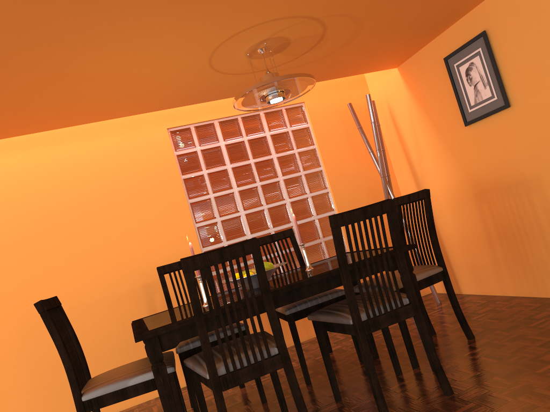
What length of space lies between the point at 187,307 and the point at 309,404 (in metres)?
0.72

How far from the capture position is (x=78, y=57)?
1.95m

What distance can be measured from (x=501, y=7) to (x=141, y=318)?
2.49 metres

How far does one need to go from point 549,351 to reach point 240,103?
1.78m

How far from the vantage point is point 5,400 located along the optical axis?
280 cm

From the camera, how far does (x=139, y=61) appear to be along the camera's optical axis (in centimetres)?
215

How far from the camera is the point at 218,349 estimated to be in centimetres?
187

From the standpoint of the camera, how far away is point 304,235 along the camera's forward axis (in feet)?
11.6

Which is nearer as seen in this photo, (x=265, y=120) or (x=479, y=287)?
(x=479, y=287)

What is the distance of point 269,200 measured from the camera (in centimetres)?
351

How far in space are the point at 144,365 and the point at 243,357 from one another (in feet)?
1.84

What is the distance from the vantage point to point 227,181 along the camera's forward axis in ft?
11.2

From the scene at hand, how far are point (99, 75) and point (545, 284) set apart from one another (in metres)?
2.65

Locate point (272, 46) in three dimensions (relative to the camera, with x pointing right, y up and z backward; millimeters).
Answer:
(-15, 813, -2424)

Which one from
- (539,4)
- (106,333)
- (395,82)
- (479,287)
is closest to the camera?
(539,4)

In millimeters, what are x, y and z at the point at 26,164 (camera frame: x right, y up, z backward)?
(-1580, 261, -3024)

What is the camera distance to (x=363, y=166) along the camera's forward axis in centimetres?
377

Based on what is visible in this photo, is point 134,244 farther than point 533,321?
Yes

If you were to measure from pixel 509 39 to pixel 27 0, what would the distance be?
232cm

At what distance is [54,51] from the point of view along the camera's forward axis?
73.1 inches

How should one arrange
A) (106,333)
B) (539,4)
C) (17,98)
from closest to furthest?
(17,98), (539,4), (106,333)

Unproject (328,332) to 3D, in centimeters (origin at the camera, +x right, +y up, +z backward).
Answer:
(39, -92, -345)

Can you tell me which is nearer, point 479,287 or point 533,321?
point 533,321
